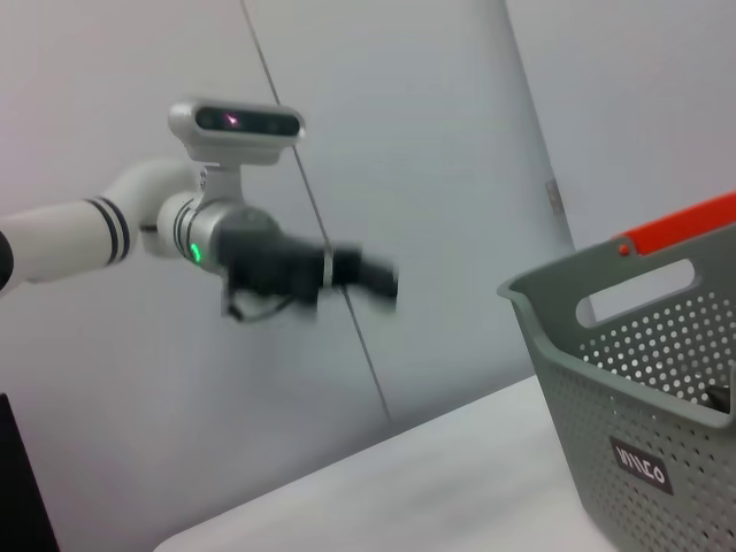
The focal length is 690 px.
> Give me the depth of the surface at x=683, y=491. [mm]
~367mm
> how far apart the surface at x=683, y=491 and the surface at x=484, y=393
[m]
~0.54m
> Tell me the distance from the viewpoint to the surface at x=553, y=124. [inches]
~33in
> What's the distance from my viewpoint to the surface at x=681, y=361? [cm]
~60cm
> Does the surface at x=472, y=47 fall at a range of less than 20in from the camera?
no
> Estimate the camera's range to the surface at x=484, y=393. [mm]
~903mm
